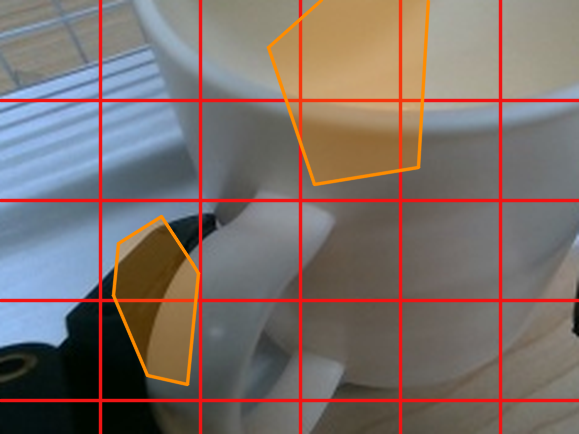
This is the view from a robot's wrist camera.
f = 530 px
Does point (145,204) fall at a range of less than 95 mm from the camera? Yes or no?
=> no
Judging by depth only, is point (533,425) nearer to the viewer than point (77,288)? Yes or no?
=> yes
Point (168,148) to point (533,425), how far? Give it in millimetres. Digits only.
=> 140
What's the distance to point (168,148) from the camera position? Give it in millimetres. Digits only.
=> 184
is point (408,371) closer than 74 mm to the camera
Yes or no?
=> no
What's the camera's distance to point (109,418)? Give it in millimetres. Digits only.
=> 70
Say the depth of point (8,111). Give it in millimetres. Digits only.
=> 202
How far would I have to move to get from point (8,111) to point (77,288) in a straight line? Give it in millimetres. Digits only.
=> 84
